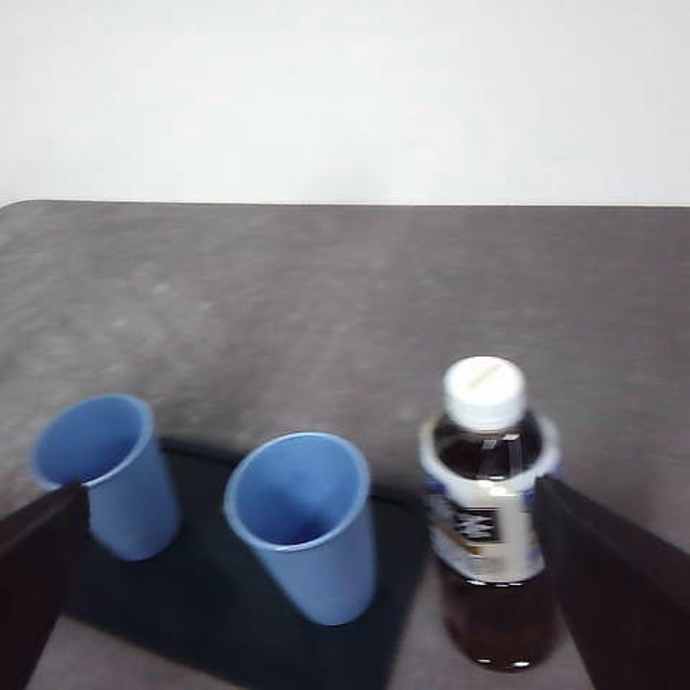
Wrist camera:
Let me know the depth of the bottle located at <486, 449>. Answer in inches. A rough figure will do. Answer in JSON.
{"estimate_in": 11}
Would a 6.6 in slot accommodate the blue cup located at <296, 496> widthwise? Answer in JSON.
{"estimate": true}
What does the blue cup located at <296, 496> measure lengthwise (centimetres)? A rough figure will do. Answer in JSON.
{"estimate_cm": 11}
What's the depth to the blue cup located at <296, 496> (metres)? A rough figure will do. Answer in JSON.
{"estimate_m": 0.42}
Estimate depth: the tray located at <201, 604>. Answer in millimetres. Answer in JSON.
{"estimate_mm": 442}
